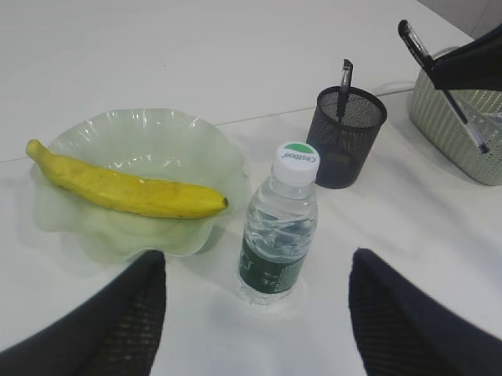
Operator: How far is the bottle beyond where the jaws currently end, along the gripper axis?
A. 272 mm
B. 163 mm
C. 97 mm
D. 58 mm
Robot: B
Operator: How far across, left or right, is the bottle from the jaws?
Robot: right: 19 mm
